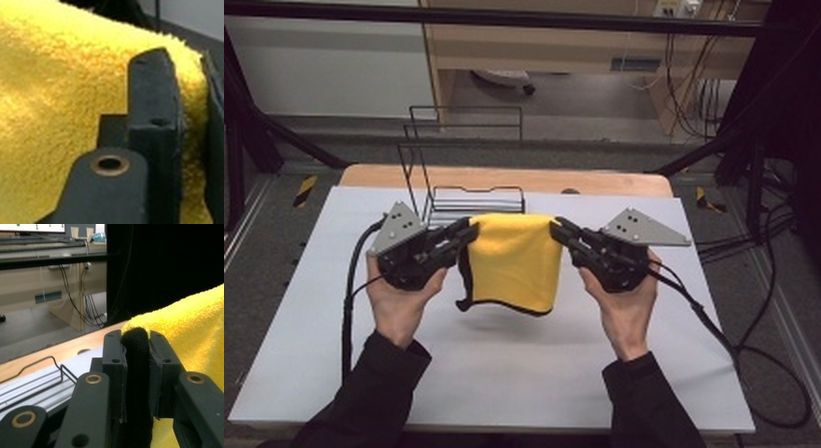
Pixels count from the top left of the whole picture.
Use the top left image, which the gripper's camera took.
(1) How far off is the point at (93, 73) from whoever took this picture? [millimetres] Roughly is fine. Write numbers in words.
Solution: one hundred twenty-two millimetres
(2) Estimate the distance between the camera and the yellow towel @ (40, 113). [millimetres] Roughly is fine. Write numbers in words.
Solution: one hundred forty-four millimetres
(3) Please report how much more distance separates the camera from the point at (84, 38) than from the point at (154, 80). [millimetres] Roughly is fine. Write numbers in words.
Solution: thirty-five millimetres
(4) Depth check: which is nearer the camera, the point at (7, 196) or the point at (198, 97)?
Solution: the point at (198, 97)
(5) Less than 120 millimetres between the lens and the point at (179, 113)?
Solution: yep
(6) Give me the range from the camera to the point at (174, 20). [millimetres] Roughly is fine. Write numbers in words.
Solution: one thousand nine hundred forty-eight millimetres
